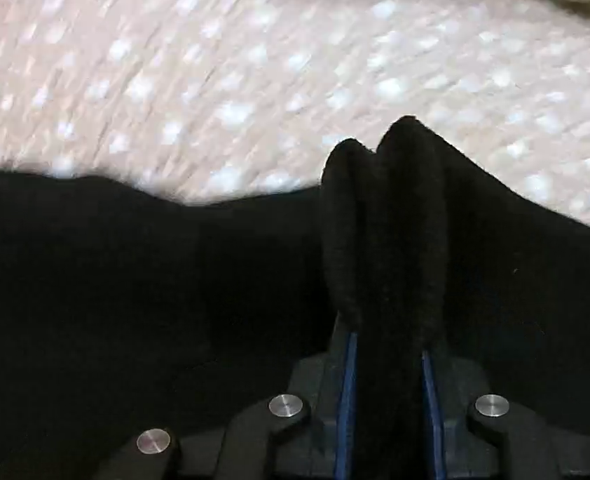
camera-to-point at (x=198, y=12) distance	25.9 centimeters.
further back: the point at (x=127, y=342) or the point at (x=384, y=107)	The point at (x=384, y=107).
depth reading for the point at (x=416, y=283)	10.4 centimeters.
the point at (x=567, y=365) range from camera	14.4 centimeters.
